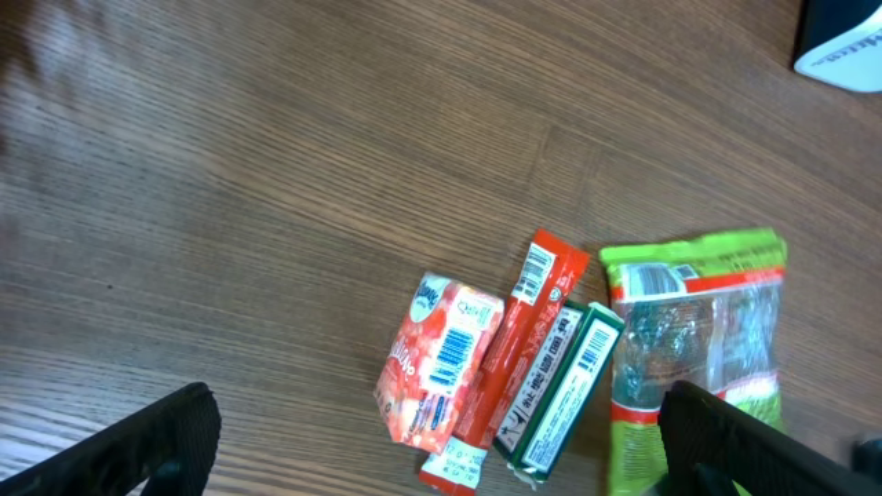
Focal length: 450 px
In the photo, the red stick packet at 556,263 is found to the right of the gripper.
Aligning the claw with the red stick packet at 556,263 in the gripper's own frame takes 0.06 m to the right and 0.05 m down.
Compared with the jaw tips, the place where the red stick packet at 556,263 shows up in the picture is higher.
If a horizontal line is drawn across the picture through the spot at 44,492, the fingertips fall above it.
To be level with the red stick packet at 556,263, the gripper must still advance 0.15 m.
